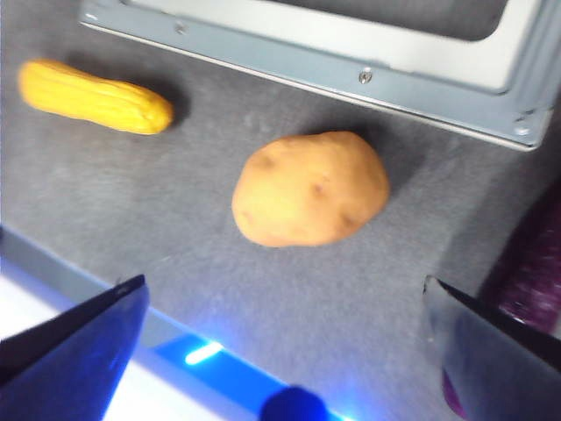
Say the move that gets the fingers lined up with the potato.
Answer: 0.013 m to the right, then 0.010 m up
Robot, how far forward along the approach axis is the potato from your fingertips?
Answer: 0.073 m
